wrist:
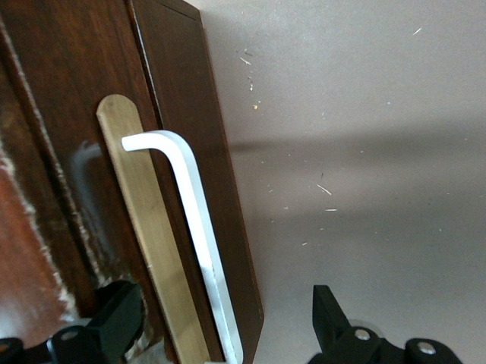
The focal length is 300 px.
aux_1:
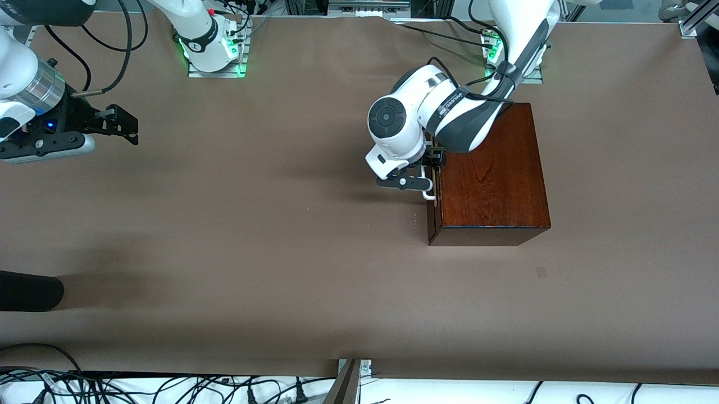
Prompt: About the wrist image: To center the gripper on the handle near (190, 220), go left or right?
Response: Left.

